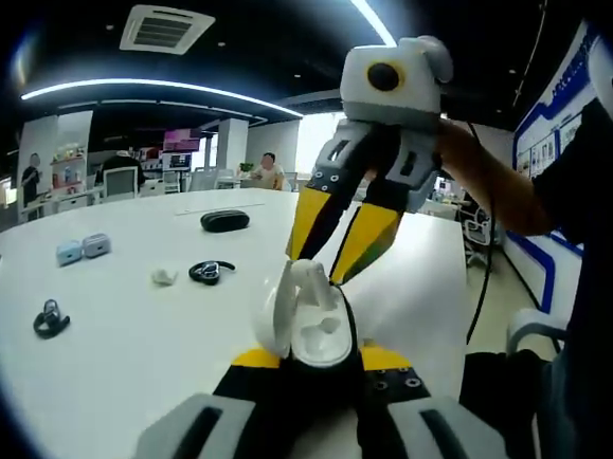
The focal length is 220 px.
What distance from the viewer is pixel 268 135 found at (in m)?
6.008

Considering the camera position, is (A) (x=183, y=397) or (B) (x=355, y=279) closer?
(A) (x=183, y=397)

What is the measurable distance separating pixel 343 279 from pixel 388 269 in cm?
16.5

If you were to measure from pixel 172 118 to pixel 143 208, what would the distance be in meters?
6.142

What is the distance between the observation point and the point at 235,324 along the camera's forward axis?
0.140 m

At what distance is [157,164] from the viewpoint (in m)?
5.370

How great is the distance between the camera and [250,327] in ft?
0.456

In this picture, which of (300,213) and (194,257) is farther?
(194,257)

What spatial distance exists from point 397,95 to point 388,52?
33 mm

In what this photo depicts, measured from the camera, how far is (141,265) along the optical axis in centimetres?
20.6

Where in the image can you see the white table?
(125, 332)

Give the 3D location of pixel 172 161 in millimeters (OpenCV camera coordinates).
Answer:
(-1935, -989, 2687)

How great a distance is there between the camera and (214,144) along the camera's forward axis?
596.4 cm

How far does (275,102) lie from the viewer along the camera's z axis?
4.629 m

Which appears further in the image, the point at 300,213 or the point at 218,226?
the point at 218,226

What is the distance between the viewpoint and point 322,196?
13.1 cm

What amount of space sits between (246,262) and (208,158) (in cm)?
683.7

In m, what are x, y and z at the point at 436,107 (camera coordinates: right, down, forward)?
(0.088, -0.086, 0.118)

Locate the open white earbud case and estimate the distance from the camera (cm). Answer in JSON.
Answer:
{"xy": [313, 327], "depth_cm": 8.5}
